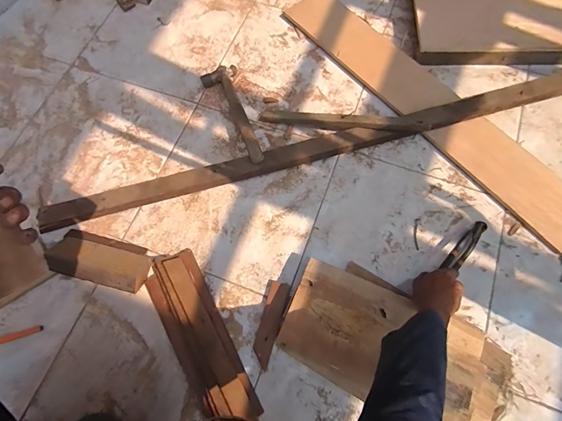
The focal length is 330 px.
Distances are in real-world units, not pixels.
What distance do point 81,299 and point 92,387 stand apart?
0.181 metres

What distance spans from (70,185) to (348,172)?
0.681 meters

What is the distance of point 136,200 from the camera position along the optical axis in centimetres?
74.7

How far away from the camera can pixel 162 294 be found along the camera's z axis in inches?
26.96

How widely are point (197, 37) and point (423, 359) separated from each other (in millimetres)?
973

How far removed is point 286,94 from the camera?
87.7cm

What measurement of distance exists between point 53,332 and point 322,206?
638 millimetres

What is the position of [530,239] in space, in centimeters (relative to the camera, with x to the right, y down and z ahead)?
(55.5, 6.5, 72.8)

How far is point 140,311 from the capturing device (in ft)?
2.275

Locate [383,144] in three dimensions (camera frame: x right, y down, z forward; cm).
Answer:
(25.6, -16.5, 81.9)

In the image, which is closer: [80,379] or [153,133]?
[80,379]

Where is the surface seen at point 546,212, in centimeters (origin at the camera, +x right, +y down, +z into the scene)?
(59.7, 0.5, 73.6)

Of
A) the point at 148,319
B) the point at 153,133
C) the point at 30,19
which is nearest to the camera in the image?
the point at 148,319

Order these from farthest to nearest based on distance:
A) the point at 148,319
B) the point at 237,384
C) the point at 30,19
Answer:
the point at 30,19 → the point at 148,319 → the point at 237,384

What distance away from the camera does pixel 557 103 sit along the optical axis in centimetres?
84.8

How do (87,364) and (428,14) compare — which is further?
(428,14)

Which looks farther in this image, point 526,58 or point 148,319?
point 526,58

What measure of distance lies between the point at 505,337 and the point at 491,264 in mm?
147

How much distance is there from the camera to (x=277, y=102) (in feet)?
2.851

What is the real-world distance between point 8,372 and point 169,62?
0.829 meters

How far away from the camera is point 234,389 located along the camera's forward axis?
61.3 cm

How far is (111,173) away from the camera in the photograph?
812mm

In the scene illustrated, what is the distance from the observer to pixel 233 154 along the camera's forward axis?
0.824m
